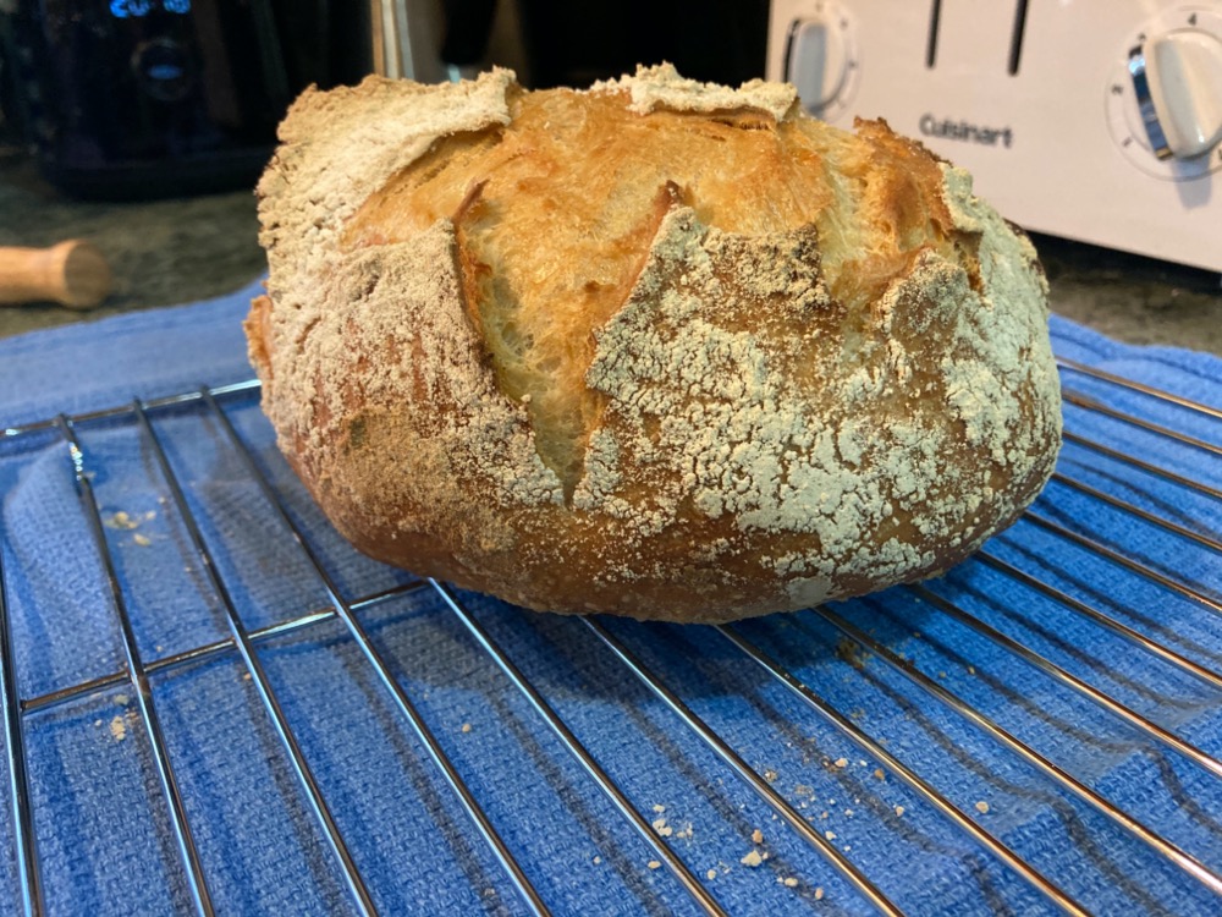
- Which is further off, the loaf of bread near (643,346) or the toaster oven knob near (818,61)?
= toaster oven knob
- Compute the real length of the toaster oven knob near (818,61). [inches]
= 1.6
